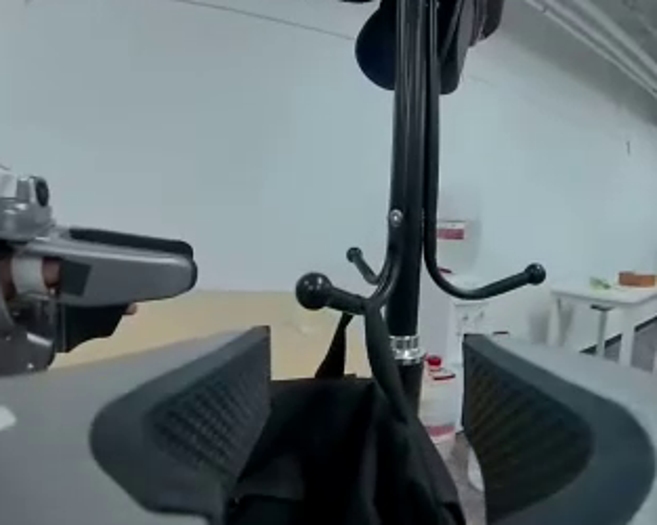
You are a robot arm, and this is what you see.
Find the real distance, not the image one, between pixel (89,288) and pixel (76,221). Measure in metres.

Roughly 1.44 metres.

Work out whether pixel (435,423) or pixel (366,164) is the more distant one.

Pixel (366,164).

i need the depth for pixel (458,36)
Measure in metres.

Roughly 0.27 metres.

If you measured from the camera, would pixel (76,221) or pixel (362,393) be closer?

Pixel (362,393).

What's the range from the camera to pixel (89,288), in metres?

Roughly 0.17 metres.

